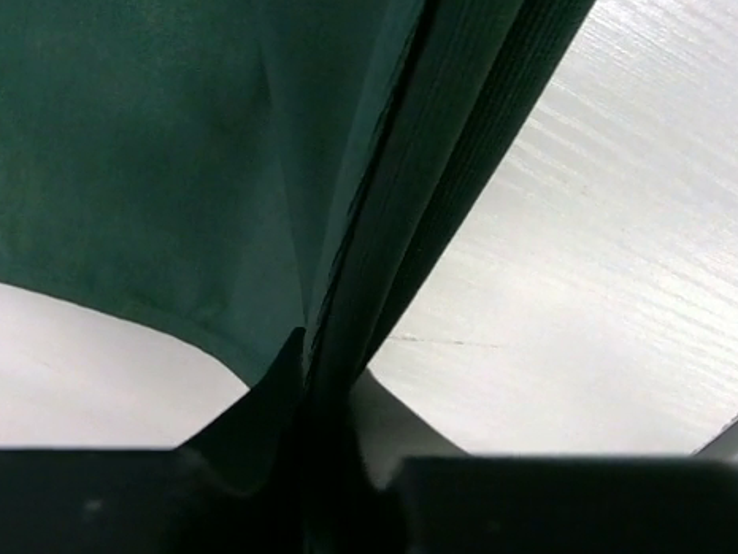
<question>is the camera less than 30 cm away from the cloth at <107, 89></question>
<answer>yes</answer>
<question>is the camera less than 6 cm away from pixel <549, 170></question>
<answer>no</answer>
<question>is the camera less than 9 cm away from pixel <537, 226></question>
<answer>no</answer>
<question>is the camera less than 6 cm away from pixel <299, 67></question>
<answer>no</answer>
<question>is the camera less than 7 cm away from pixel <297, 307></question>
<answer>no</answer>
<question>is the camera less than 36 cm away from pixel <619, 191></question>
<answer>yes</answer>
